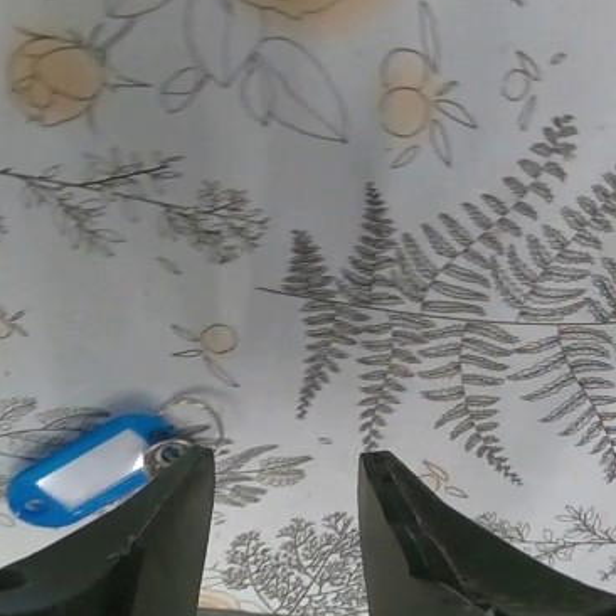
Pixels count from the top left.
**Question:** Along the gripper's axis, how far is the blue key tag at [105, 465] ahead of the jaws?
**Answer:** 1.4 cm more.

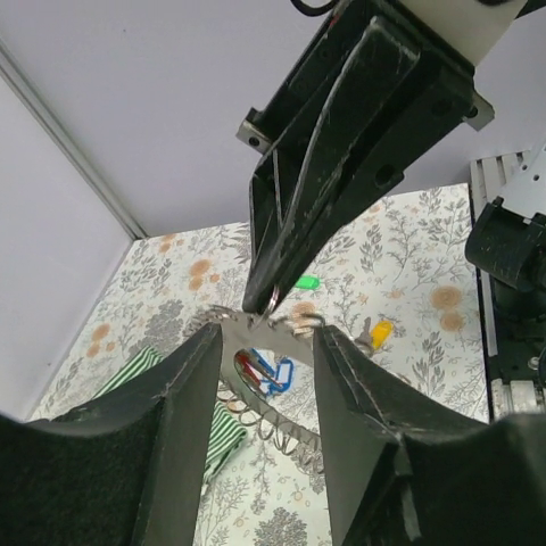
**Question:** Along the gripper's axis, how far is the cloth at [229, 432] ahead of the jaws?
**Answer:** 12.1 cm more.

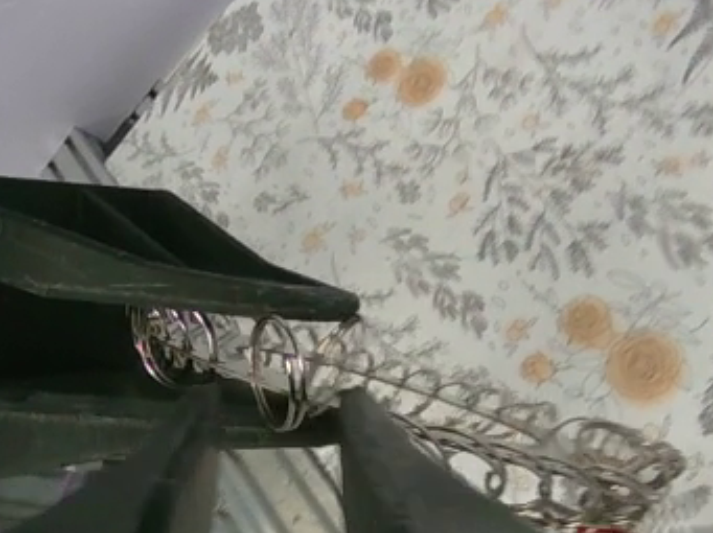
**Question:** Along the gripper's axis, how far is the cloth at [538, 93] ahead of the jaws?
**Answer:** 36.0 cm more.

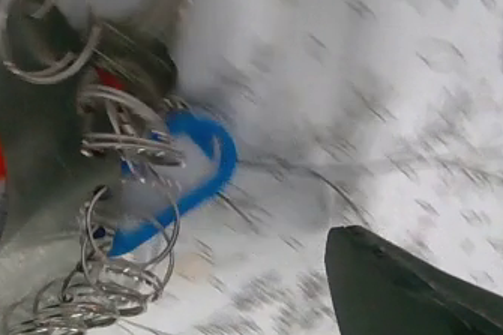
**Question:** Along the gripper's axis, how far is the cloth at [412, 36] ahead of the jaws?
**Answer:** 2.7 cm more.

